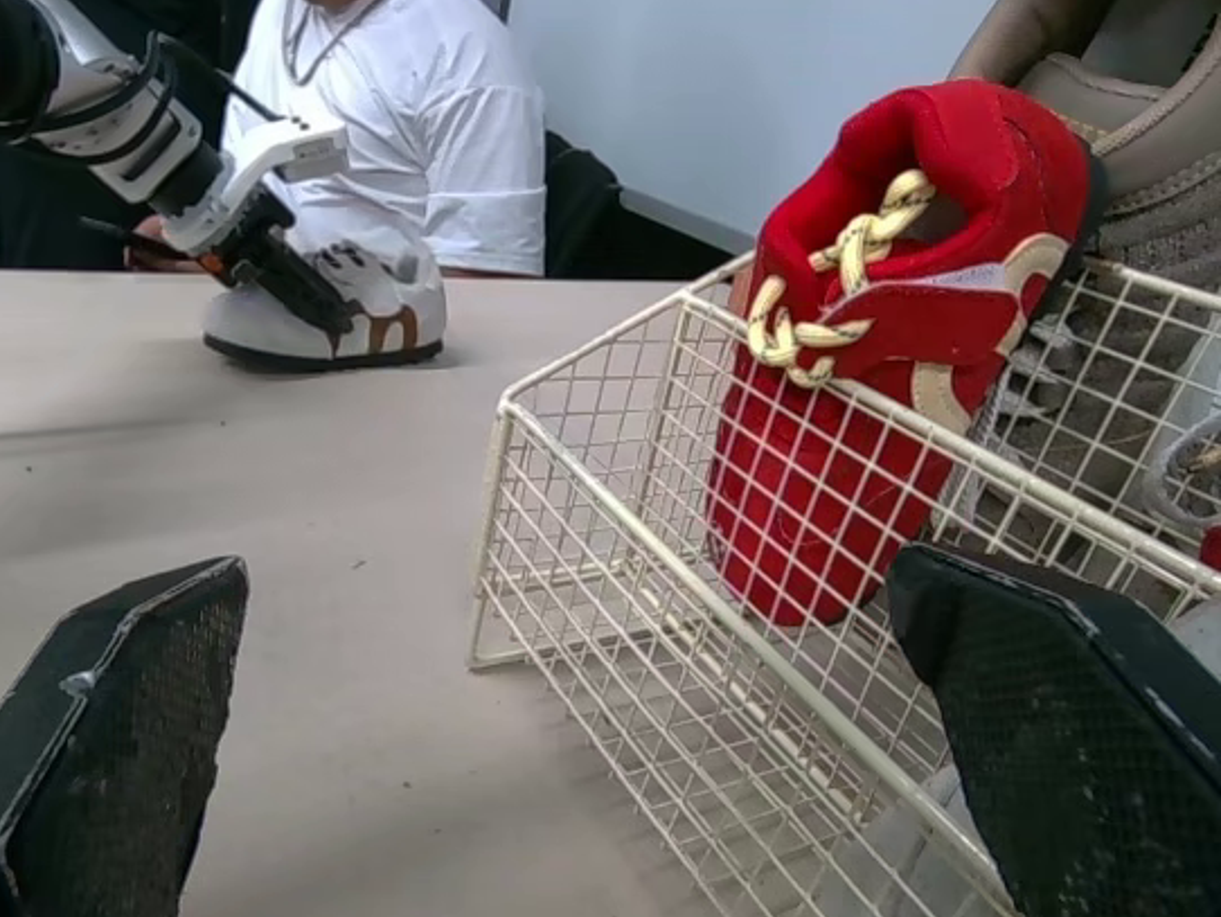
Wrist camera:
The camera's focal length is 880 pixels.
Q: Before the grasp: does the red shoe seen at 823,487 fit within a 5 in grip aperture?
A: yes
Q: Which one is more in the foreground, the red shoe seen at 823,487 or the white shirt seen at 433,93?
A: red shoe
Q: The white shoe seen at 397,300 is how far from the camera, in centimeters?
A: 55.0
